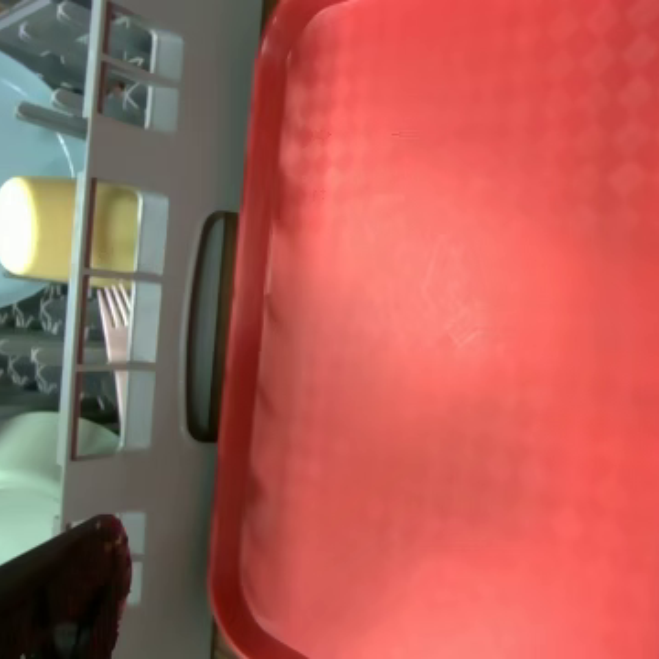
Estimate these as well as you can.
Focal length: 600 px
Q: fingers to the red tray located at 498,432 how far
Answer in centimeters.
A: Close to 18.8cm.
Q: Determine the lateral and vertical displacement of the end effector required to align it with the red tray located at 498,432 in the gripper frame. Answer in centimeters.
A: Move 3.9cm right and 8.9cm down.
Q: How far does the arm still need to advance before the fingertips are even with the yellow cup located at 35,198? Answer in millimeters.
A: Around 251mm forward.
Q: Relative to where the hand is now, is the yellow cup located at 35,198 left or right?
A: Left, judging by the image.
